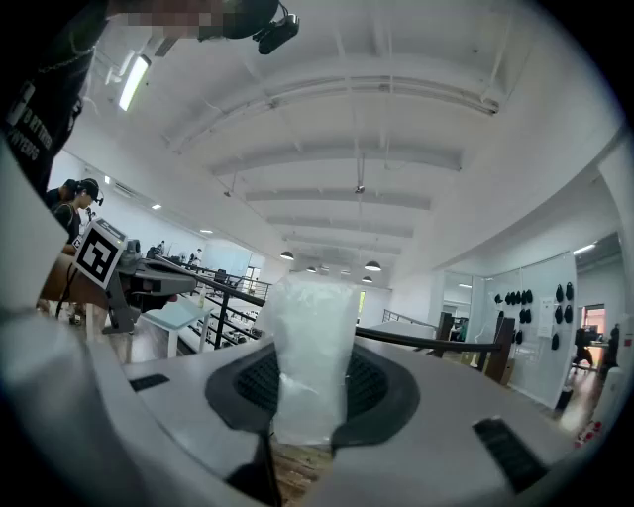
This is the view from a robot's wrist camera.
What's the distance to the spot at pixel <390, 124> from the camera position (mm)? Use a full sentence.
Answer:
The distance from the camera to the spot at pixel <390, 124> is 1619 mm.
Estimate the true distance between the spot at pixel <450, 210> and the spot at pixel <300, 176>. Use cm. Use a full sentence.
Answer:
The distance of the spot at pixel <450, 210> from the spot at pixel <300, 176> is about 325.0 cm.
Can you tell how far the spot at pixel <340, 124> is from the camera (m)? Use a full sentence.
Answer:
Relative to the camera, the spot at pixel <340, 124> sits at a depth of 1.848 m.
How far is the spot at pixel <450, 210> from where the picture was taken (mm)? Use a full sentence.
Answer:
The spot at pixel <450, 210> has a depth from the camera of 2143 mm.
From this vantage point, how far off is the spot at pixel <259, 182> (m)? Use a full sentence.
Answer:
Along the camera's viewing axis, the spot at pixel <259, 182> is 3.844 m out.
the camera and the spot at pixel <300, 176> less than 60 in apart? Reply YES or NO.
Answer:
NO
